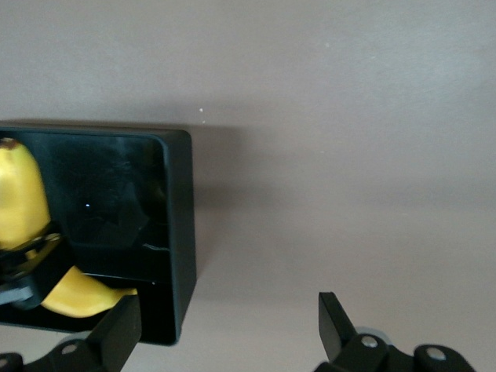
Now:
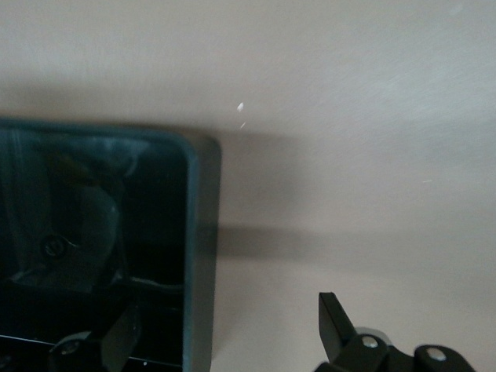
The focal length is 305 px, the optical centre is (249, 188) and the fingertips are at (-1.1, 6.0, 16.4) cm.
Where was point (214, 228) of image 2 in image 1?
[190, 187]
